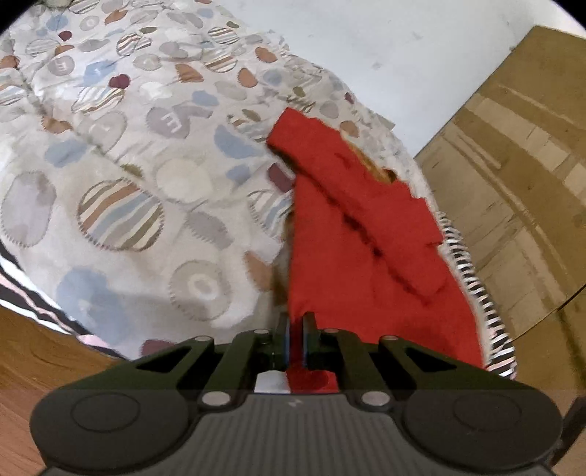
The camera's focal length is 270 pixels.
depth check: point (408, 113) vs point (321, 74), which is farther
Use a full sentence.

Comparing how far point (408, 113) and point (321, 74) are from the camera, the farther is point (408, 113).

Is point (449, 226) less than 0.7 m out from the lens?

No.

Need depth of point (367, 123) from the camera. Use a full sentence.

The distance between the lens and point (367, 123) is 0.694 m.

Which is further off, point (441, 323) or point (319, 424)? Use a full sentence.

Looking at point (441, 323) and point (319, 424), the one further back is point (441, 323).

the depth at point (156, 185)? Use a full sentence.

The distance from the camera to point (156, 185) is 0.228 m.

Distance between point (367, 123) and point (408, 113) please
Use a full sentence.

Measured in 3D, the distance from point (367, 123) to point (408, 113) is 0.950 m.

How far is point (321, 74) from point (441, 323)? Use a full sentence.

Point (441, 323) lies at a distance from point (321, 74) of about 0.667 m.

